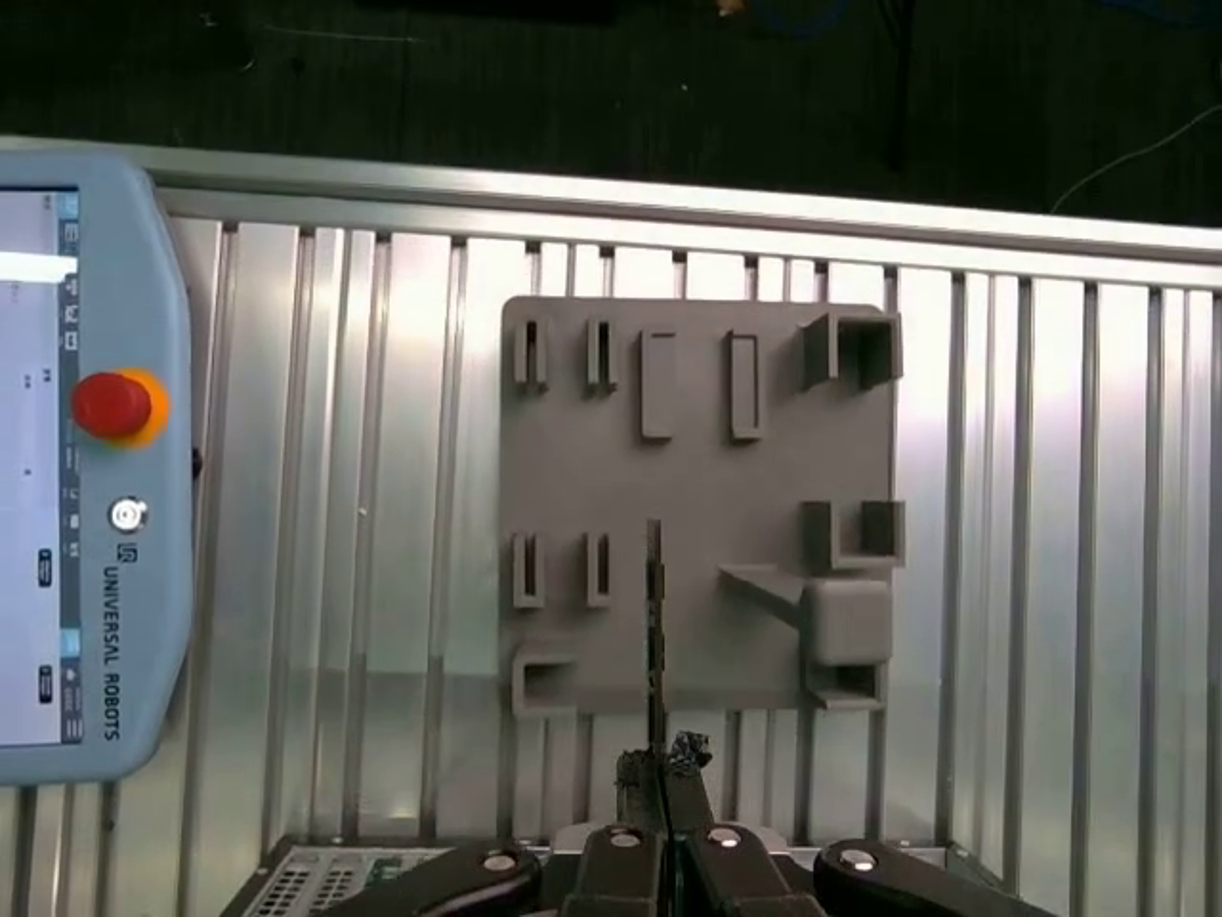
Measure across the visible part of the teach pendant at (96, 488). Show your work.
True size ≈ 29.0 cm
Edge pixels: (96, 155), (96, 780)
Size in the image = 780 − 155 = 625 px
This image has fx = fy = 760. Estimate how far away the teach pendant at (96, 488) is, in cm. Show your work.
Distance from the camera = focal length × true size / size in the image = 760 × 29.0 / 625 = 35.3 cm
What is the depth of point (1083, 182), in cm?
127.8
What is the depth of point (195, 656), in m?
0.38
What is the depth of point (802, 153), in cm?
122.6
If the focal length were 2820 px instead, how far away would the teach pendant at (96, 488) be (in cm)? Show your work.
Distance from the camera = focal length × true size / size in the image = 2820 × 29.0 / 625 = 130.8 cm
